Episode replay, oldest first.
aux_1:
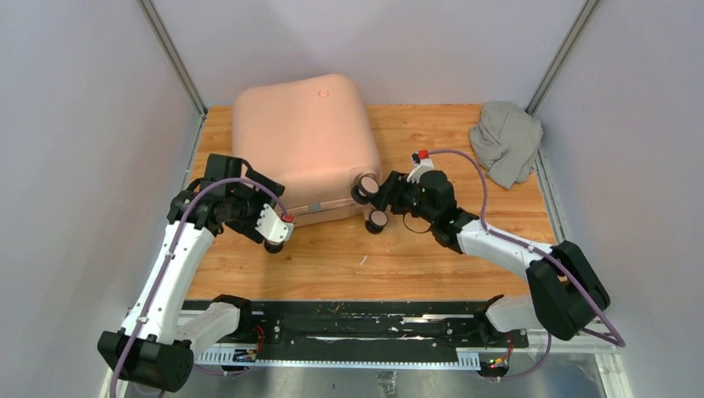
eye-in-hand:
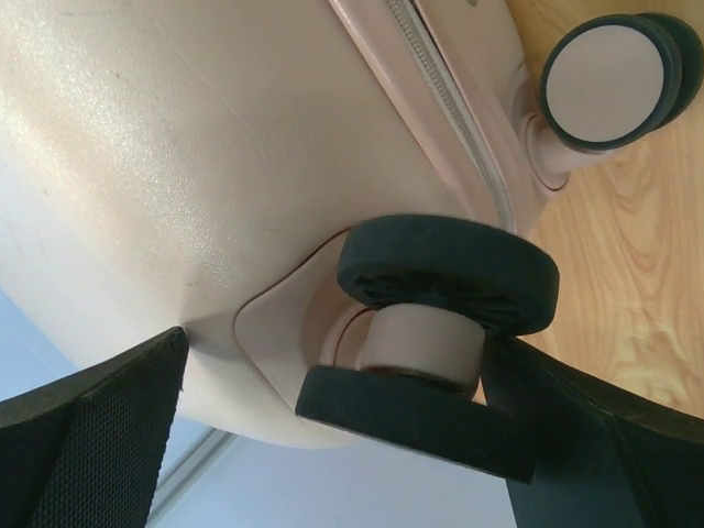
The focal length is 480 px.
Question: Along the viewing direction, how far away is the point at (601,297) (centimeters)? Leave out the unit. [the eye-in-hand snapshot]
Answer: 32.6

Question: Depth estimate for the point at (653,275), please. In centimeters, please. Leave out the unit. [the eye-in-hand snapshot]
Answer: 29.3

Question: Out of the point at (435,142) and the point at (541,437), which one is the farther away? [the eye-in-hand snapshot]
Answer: point at (435,142)

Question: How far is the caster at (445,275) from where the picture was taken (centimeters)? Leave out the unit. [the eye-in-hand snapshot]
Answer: 9.0

